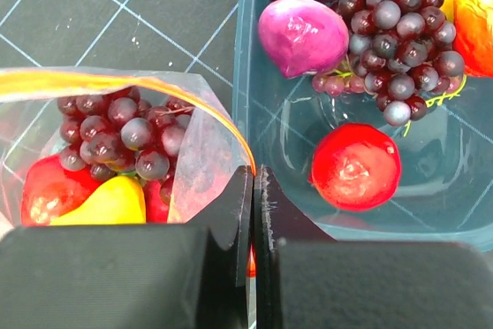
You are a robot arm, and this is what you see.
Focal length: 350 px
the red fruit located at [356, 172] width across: 72 mm.
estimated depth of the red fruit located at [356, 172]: 276 mm.
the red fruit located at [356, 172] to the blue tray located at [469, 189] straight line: 148 mm.
